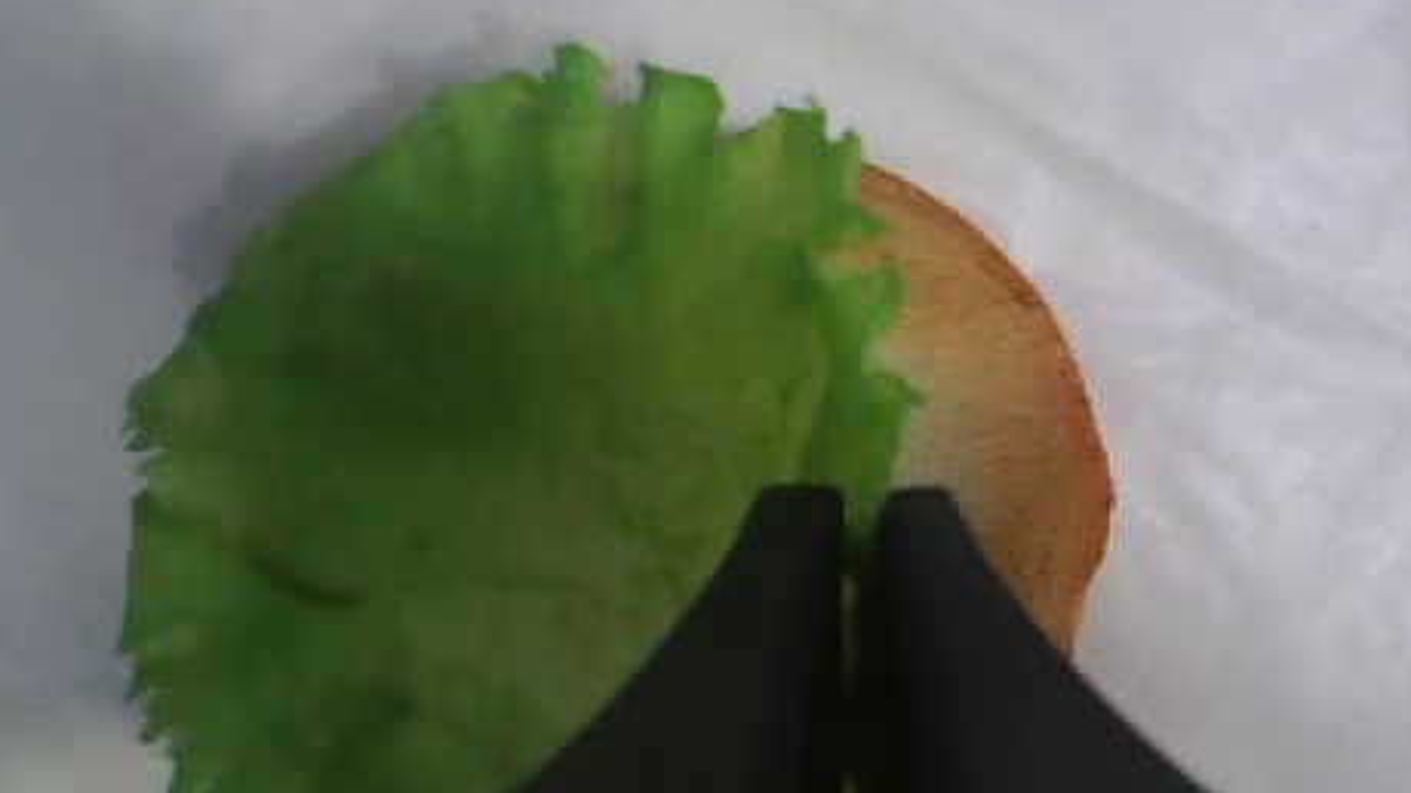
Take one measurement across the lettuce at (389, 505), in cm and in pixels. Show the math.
Physical size ≈ 9.7 cm
Endpoints: (133, 687), (858, 174)
Apparent size = √((858 − 133)² + (687 − 174)²) = 888 px
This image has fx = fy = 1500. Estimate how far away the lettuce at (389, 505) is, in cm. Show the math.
Depth = focal length × physical size ÷ apparent size = 1500 × 9.7 ÷ 888 = 16.4 cm
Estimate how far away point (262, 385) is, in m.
0.169
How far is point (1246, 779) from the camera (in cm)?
18.1
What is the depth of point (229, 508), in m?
0.167
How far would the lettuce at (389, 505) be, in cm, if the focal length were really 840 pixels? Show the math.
Depth = focal length × physical size ÷ apparent size = 840 × 9.7 ÷ 888 = 9.2 cm
